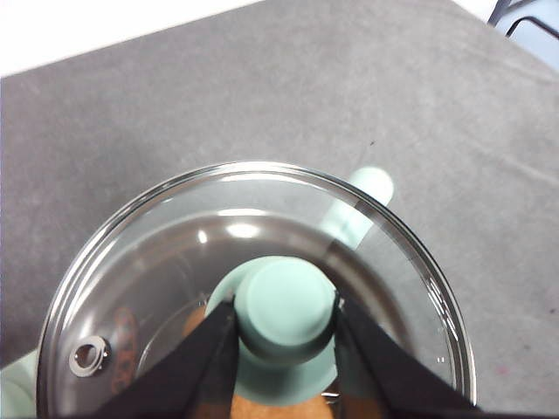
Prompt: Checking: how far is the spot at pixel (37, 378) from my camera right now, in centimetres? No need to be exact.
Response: 14

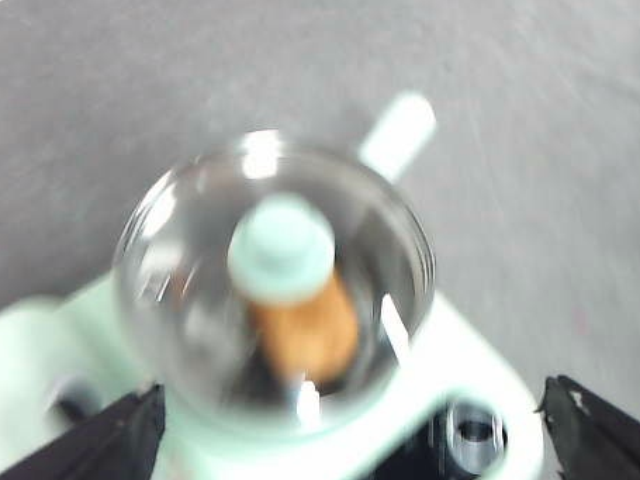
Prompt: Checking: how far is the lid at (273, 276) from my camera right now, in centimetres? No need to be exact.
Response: 29

